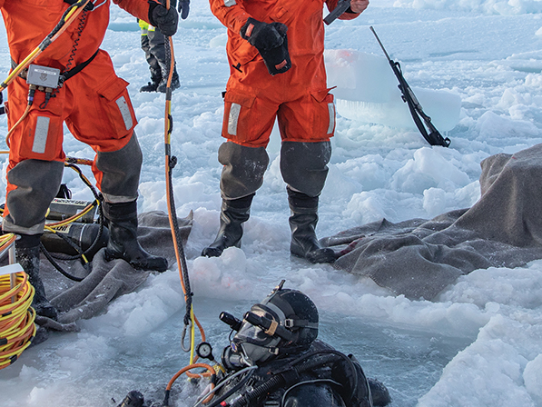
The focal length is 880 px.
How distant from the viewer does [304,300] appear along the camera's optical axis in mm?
2673

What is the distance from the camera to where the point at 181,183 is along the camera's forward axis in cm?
532

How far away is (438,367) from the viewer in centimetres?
325

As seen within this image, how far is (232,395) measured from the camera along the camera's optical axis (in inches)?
101

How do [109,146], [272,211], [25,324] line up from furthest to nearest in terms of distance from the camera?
[272,211] > [109,146] > [25,324]

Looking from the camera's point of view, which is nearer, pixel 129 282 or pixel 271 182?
pixel 129 282

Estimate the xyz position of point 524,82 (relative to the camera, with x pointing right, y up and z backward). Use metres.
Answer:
(2.87, 1.38, -10.04)

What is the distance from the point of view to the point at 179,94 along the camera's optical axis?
29.6 ft

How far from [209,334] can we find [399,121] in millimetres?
4298

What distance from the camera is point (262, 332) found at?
2.57 meters

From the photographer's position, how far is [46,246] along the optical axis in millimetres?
4150

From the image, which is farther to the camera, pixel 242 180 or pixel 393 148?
pixel 393 148

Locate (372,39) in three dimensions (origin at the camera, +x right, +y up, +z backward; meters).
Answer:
(1.57, 2.54, -13.57)

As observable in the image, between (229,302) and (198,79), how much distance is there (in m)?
6.51

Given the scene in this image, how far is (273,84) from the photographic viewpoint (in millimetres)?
4041

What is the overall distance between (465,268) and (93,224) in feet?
5.74

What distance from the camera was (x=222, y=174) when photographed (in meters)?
4.26

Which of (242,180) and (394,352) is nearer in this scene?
(394,352)

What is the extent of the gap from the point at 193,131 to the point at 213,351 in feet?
12.5

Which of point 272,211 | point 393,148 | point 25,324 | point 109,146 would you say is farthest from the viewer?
point 393,148

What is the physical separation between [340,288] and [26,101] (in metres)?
1.56

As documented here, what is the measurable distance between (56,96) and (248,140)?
0.94 meters

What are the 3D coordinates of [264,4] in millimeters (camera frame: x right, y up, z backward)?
(-31, 915, -4021)
